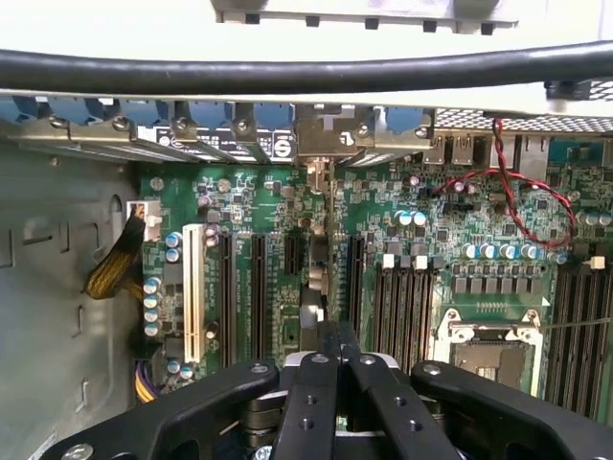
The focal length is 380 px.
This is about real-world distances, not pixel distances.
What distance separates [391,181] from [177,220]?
13.8cm

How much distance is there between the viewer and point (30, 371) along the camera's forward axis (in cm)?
15.0

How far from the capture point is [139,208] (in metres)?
0.212

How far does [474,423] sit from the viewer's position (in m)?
0.096

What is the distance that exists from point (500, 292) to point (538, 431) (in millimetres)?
185

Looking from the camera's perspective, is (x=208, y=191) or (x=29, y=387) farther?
(x=208, y=191)

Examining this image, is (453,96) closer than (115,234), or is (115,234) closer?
(453,96)

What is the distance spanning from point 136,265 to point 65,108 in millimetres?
144

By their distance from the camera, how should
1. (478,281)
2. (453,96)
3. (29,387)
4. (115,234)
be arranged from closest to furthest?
(453,96)
(29,387)
(115,234)
(478,281)

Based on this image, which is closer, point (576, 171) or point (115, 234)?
point (115, 234)

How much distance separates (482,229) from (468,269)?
2.8 centimetres

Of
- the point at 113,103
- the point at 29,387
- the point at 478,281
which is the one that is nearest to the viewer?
the point at 113,103

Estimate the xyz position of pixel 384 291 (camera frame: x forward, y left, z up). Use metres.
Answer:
(0.245, -0.051, -0.037)

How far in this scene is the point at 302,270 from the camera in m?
0.244

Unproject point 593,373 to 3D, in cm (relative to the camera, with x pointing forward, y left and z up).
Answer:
(26.1, -20.1, -9.7)

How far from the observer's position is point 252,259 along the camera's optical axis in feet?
0.784

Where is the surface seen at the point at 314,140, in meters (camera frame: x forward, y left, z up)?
(0.130, -0.003, 0.032)

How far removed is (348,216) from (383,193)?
2.7 centimetres

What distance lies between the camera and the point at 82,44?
0.265 feet

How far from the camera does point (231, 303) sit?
24.0 centimetres

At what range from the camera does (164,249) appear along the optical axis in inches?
9.39

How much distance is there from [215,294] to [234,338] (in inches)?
1.22

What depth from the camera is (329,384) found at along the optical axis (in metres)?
0.098
